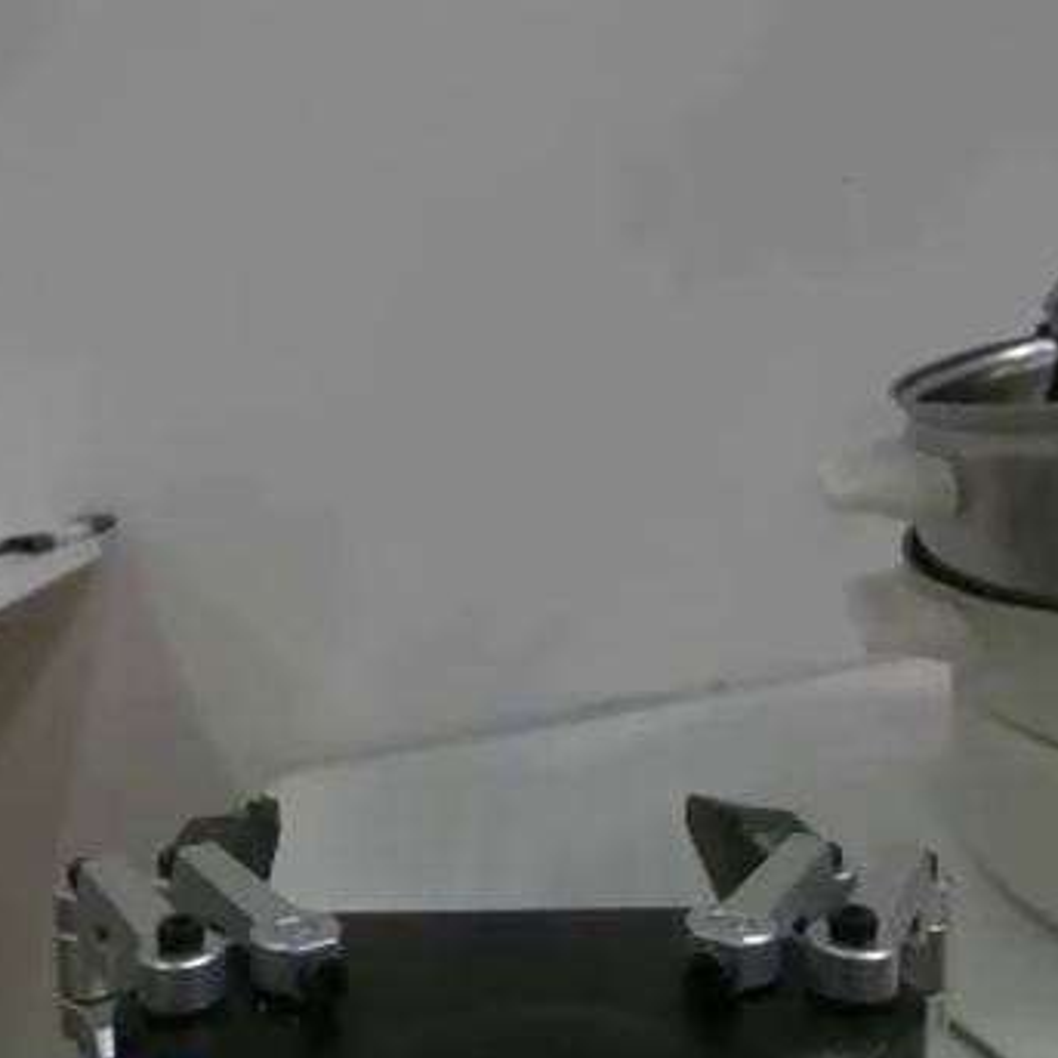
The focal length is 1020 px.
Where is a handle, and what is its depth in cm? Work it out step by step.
Location: (892, 482)
Edges: (823, 467), (956, 490)
Size in the image = √((956 - 823)² + (490 - 467)²) = 135 px
Real size ≈ 5.4 cm
Depth = focal length × real size / size in the image = 1020 × 5.4 / 135 = 40.8 cm
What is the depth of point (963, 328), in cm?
65.9
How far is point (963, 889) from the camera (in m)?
0.447
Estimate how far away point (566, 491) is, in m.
0.715
